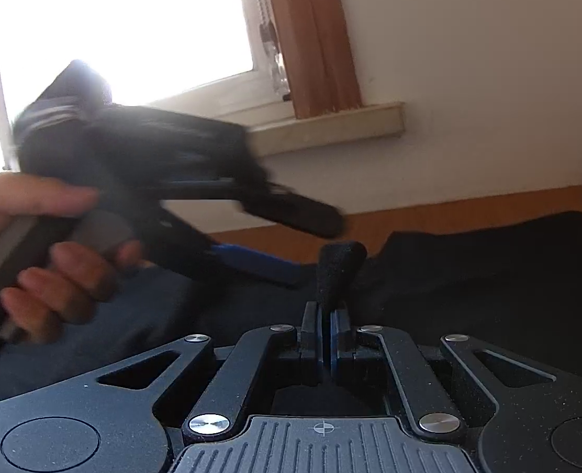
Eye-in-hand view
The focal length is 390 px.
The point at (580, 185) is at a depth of 35.6 centimetres.
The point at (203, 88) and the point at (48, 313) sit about 48.7 centimetres from each other.
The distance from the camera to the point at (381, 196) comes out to 42.9 centimetres.
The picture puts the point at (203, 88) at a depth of 57.7 centimetres.
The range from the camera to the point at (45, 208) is 17.3 centimetres.
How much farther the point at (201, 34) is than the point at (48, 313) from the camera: 39.1 centimetres.
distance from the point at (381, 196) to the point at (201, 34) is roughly 39.7 centimetres
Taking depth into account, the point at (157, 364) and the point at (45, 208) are 14.0 centimetres apart.
